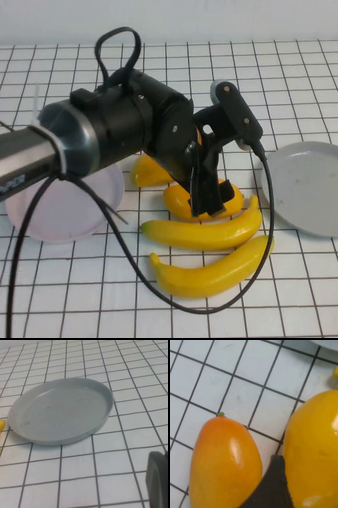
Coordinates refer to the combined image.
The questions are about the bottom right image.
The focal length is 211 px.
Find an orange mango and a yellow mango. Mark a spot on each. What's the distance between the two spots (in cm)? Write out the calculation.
Orange mango: at (224, 462), depth ≈ 17.5 cm
Yellow mango: at (325, 445), depth ≈ 15.0 cm
Offset across the image ≈ 7.8 cm
Depth offset = 17.5 − 15.0 = 2.5 cm
Distance = √(offset across the image² + depth offset²) = √(7.8² + 2.5²) = 8.2 cm
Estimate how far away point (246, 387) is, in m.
0.239
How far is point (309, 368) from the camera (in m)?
0.223
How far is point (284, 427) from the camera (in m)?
0.225
